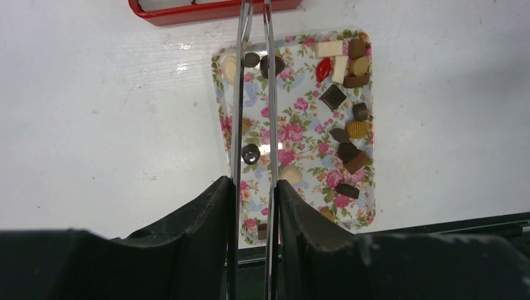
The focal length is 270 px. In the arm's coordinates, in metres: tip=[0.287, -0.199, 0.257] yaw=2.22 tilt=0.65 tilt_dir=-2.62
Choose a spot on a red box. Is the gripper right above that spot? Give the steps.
Red box: pixel (186, 14)
Going straight down, the gripper lands at: (245, 124)
Error right in the picture ≈ -0.065 m
Error up in the picture ≈ 0.132 m
Picture right, in the arm's axes = (cos(yaw), sin(yaw)) = (cos(2.22), sin(2.22)) = (-0.605, 0.797)
Picture up, in the arm's axes = (-sin(yaw), cos(yaw)) = (-0.797, -0.605)
Move = error right · picture right + error up · picture up = -0.065 · (-0.605, 0.797) + 0.132 · (-0.797, -0.605) = (-0.066, -0.132) m
Goal = tip + move = (0.287, -0.199) + (-0.066, -0.132) = (0.221, -0.331) m
Length of the move = √((-0.066)² + (-0.132)²) = 0.148 m
Lined up (within 0.02 m)? 0.148 ≥ 0.02, so no
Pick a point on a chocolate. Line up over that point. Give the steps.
Chocolate: pixel (250, 154)
Going straight down, the gripper lands at: (245, 124)
Error right in the picture ≈ 0.007 m
Error up in the picture ≈ -0.043 m
Picture right, in the arm's axes = (cos(yaw), sin(yaw)) = (cos(2.22), sin(2.22)) = (-0.605, 0.797)
Picture up, in the arm's axes = (-sin(yaw), cos(yaw)) = (-0.797, -0.605)
Move = error right · picture right + error up · picture up = 0.007 · (-0.605, 0.797) + (-0.043) · (-0.797, -0.605) = (0.030, 0.032) m
Goal = tip + move = (0.287, -0.199) + (0.030, 0.032) = (0.317, -0.167) m
Length of the move = √(0.030² + 0.032²) = 0.044 m
Already lined up (within 0.02 m)? 0.044 ≥ 0.02, so no
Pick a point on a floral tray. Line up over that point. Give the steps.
Floral tray: pixel (308, 146)
Going straight down, the gripper lands at: (245, 124)
Error right in the picture ≈ 0.092 m
Error up in the picture ≈ -0.034 m
Picture right, in the arm's axes = (cos(yaw), sin(yaw)) = (cos(2.22), sin(2.22)) = (-0.605, 0.797)
Picture up, in the arm's axes = (-sin(yaw), cos(yaw)) = (-0.797, -0.605)
Move = error right · picture right + error up · picture up = 0.092 · (-0.605, 0.797) + (-0.034) · (-0.797, -0.605) = (-0.029, 0.094) m
Goal = tip + move = (0.287, -0.199) + (-0.029, 0.094) = (0.258, -0.105) m
Length of the move = √((-0.029)² + 0.094²) = 0.098 m
Already lined up (within 0.02 m)? 0.098 ≥ 0.02, so no
